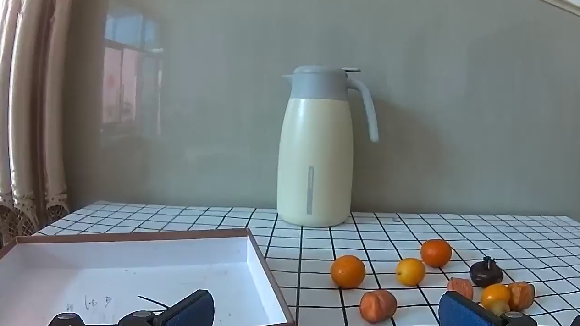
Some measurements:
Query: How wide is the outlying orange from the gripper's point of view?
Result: Approximately 41 mm.
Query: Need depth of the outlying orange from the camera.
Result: Roughly 384 mm.
